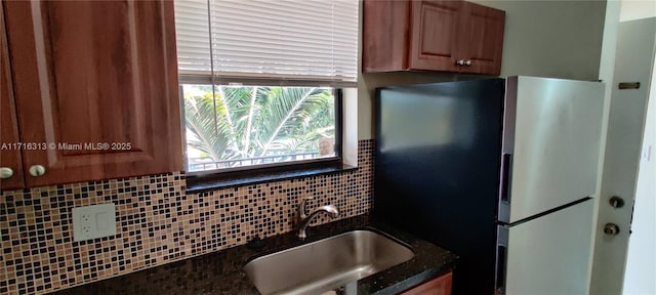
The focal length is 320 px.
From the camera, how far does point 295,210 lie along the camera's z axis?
1581mm

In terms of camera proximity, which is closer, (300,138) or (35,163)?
(35,163)

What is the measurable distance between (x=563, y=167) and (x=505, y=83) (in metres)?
0.55

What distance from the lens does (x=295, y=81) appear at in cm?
150

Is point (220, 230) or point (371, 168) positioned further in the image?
point (371, 168)

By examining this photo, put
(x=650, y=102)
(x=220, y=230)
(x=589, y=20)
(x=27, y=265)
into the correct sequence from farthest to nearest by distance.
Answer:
(x=650, y=102) > (x=589, y=20) > (x=220, y=230) > (x=27, y=265)

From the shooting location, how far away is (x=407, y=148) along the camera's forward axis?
5.18 feet

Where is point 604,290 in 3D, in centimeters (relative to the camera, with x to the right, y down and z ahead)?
(173, 90, 201)

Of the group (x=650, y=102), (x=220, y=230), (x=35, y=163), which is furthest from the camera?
(x=650, y=102)

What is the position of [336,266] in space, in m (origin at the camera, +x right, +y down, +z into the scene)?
(0.04, 0.60, 1.60)

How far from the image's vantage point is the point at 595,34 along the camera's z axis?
165cm

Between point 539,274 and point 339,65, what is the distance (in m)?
1.31

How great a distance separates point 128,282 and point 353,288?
2.65 ft

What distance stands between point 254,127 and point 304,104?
301 mm

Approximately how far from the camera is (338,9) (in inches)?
62.1

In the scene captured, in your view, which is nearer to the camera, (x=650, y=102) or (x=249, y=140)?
(x=249, y=140)

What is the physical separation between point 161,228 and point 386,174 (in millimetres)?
1091

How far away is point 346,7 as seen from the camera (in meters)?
1.61

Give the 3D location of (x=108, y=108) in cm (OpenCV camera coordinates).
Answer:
(-55, -10, 80)

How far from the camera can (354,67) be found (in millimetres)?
1675

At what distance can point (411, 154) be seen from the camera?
156 centimetres

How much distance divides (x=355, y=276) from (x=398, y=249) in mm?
267

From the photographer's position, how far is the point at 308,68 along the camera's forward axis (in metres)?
1.53
